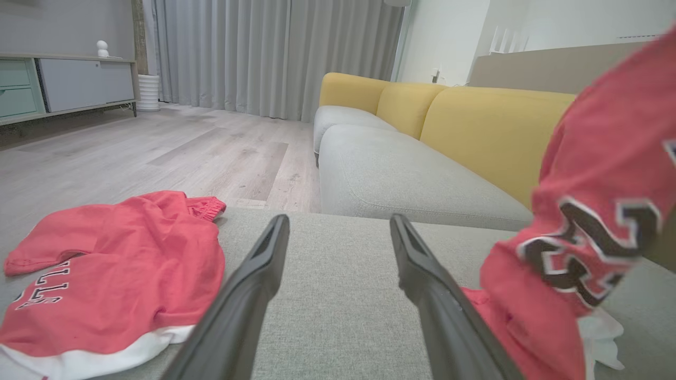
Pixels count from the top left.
(1) Which is farther away in this picture, the garment at <596, 201> or the spot at pixel <286, 162>?
Solution: the spot at pixel <286, 162>
(2) Distance to the spot at pixel <158, 225> exceeds distance to the spot at pixel <445, 355> by how much? Use centimetres.
Solution: 20.3 centimetres
(3) Along the viewing direction, how far away is the spot at pixel <384, 275>? Use centimetres.
Solution: 29.9 centimetres
(4) If you stretched a string from the spot at pixel <129, 99> straight to the garment at <596, 201>, how long would it be? Use centimetres.
Solution: 304.0 centimetres
(5) Does the spot at pixel <129, 99> lie farther from the camera than the spot at pixel <398, 75>? Yes or no?
Solution: no
